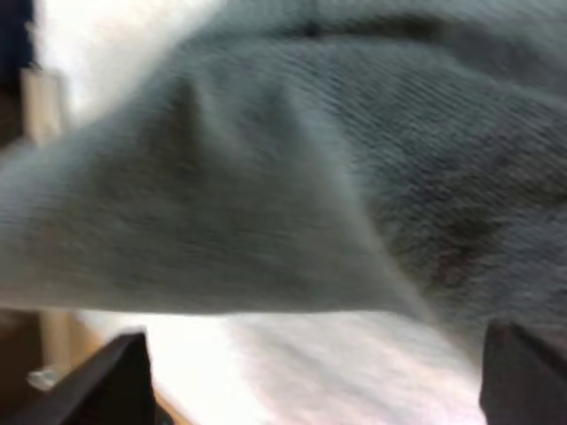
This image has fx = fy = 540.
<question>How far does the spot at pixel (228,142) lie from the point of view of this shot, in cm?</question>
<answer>16.9</answer>
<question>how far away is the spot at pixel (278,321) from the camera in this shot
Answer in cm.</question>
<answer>32.2</answer>
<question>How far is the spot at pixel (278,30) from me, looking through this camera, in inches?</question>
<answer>10.3</answer>
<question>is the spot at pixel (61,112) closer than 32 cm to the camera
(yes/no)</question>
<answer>no</answer>
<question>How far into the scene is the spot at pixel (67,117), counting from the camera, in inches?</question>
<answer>20.4</answer>
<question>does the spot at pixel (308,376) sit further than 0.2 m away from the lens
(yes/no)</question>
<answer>yes</answer>
